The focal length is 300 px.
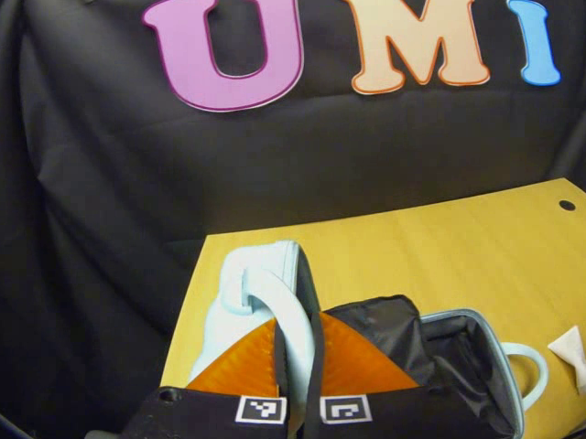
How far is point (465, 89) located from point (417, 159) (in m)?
0.225

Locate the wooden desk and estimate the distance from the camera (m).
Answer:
(479,261), 0.503 m

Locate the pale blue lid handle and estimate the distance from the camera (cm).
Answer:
(282, 298), 13.4 cm

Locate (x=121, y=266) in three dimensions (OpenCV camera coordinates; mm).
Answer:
(-510, 170, 757)

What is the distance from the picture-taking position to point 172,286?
862 millimetres

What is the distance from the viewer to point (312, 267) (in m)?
0.590

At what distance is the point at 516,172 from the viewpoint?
645 mm

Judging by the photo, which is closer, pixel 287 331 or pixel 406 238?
pixel 287 331

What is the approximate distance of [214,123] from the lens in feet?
1.811

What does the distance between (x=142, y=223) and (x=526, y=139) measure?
1085 mm

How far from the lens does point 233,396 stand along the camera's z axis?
72 mm

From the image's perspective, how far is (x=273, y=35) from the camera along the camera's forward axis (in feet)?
1.452

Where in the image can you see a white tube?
(575, 358)

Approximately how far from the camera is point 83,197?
0.621 metres

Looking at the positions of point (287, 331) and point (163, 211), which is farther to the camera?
point (163, 211)

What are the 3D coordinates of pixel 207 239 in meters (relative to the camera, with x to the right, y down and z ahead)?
(-0.220, 0.060, 0.730)

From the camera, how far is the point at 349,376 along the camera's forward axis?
0.090 metres

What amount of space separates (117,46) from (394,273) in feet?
2.547

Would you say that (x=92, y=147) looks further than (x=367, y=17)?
Yes

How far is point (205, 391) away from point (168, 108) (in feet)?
1.962
